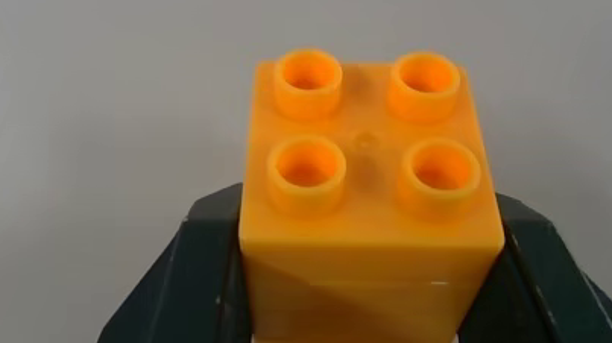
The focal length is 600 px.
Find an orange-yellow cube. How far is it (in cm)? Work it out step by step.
Pixel: (366, 196)
Opposite edges: (242, 205), (499, 212)
Size in pixels = sqrt((499 - 242)^2 + (212 - 205)^2) = 257 px
Real size: about 3.1 cm
Distance = focal length * real size / size in pixels = 600 * 3.1 / 257 = 7.2 cm
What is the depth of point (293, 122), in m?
0.080
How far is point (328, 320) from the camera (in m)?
0.082
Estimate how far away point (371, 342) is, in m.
0.087
